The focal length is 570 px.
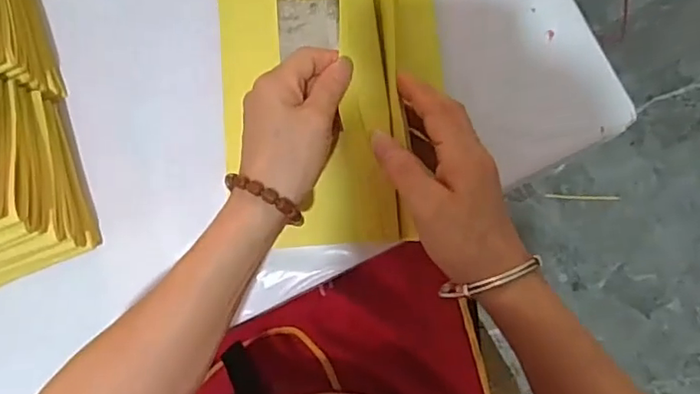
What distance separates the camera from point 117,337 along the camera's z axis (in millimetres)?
302

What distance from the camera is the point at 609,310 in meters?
1.26

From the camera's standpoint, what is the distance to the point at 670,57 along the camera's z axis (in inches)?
51.83

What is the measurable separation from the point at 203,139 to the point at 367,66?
0.18m

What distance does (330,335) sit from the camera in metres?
0.52

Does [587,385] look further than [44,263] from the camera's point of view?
No

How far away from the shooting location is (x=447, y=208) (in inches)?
12.32

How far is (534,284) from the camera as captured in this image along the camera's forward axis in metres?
0.31

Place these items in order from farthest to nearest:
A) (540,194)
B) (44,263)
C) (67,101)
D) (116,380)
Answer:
(540,194), (67,101), (44,263), (116,380)

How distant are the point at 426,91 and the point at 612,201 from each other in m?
1.10

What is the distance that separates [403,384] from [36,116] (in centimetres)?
35.7

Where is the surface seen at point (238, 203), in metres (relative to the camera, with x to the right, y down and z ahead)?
(-0.063, 0.003, 0.313)

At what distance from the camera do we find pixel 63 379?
29.3 centimetres

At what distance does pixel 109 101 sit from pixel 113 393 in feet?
0.81

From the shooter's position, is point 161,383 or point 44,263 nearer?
point 161,383

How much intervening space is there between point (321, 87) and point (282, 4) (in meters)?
0.11

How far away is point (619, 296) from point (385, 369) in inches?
39.04

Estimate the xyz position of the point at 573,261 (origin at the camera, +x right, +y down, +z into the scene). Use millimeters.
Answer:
(486, 139, 1294)

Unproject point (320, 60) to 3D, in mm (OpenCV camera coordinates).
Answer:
(-20, -87, 355)

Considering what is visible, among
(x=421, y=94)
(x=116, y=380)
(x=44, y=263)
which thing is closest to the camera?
(x=116, y=380)

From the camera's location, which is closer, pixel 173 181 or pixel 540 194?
pixel 173 181

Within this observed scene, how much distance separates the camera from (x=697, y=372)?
4.327 ft

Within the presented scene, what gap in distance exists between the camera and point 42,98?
408 mm
